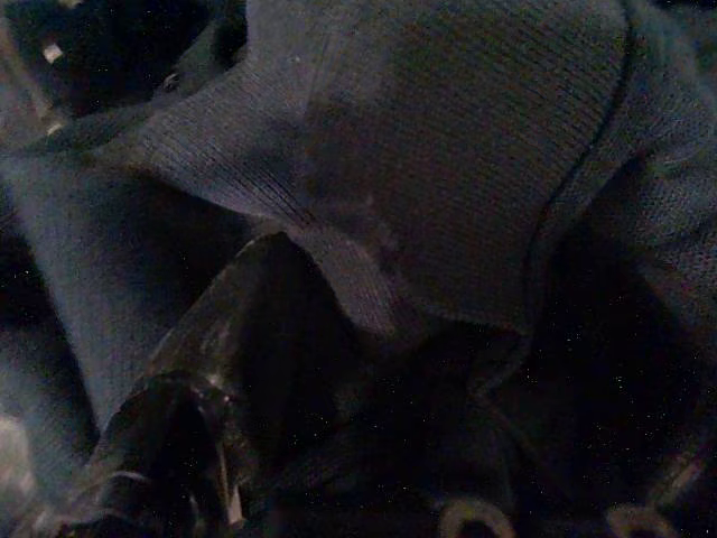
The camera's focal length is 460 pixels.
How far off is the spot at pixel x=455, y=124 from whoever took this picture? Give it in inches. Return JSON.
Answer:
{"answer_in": 2.8}
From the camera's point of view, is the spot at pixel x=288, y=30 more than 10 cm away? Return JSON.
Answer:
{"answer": false}
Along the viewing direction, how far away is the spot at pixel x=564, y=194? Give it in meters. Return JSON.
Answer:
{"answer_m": 0.076}
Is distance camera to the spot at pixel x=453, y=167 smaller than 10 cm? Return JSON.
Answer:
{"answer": true}
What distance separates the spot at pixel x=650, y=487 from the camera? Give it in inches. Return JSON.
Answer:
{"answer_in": 2.4}
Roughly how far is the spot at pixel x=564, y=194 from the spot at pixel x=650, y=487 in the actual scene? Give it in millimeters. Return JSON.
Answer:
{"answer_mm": 45}
